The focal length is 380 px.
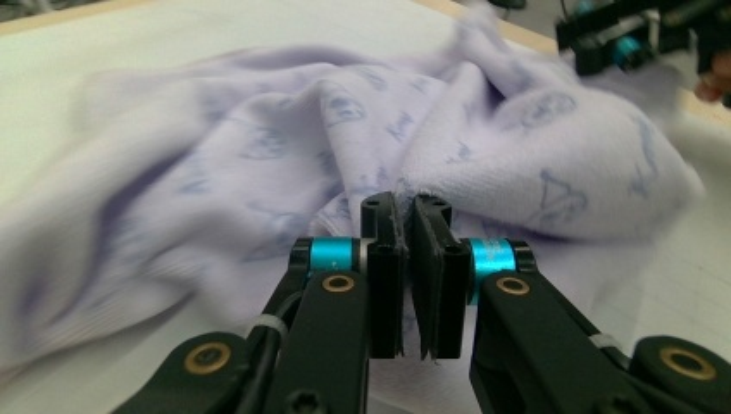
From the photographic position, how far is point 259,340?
0.062 metres

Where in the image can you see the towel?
(261, 156)

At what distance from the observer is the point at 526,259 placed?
0.273 ft

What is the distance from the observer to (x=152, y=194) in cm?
15.2

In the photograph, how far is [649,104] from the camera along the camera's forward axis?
233 millimetres

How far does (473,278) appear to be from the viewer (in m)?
0.082

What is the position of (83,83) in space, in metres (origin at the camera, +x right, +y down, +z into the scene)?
(-0.186, -0.081, 0.245)

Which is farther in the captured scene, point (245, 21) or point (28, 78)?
point (245, 21)

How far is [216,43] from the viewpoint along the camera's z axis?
30.3 centimetres

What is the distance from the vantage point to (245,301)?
0.468ft

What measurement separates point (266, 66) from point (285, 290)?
8.66 inches

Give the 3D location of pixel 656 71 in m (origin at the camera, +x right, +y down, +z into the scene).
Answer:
(0.179, -0.084, 0.229)

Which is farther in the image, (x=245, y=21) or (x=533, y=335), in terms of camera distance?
(x=245, y=21)

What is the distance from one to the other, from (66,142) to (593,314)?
290mm

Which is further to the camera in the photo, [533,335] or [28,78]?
[28,78]

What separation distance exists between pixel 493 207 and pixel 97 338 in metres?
0.144

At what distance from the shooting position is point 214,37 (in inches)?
12.17
